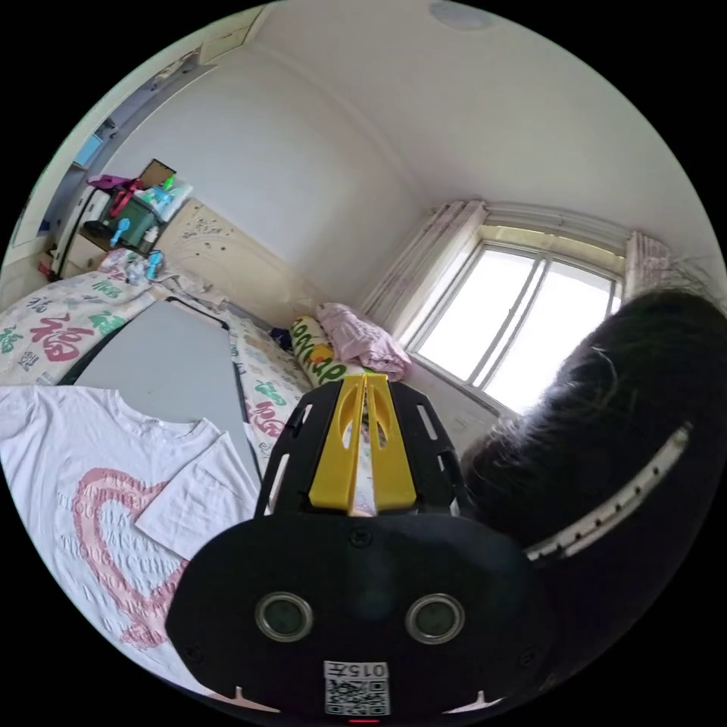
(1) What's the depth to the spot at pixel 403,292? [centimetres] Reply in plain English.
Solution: Looking through the camera, the spot at pixel 403,292 is about 253.8cm away.
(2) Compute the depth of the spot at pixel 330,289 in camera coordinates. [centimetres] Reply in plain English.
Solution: The spot at pixel 330,289 lies at roughly 284.1cm from the camera.
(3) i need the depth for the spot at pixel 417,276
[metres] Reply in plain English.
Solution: The camera sees the spot at pixel 417,276 at a depth of 2.476m.
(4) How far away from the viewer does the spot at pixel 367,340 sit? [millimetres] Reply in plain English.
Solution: The spot at pixel 367,340 has a depth from the camera of 1749mm.
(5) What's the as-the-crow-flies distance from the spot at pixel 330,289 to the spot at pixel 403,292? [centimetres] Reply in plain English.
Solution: The Euclidean distance from the spot at pixel 330,289 to the spot at pixel 403,292 measures 102.1cm.
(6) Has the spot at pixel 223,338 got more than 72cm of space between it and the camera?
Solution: yes
